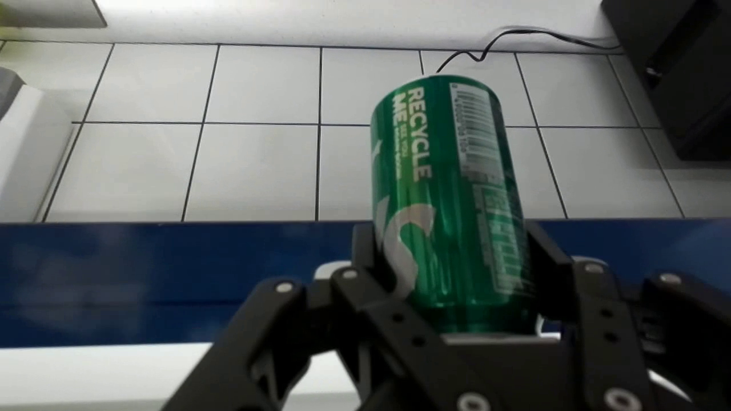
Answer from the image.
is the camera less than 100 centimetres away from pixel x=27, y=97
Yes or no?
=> yes
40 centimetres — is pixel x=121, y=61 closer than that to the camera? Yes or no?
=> no
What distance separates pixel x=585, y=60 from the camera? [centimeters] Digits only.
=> 88.5
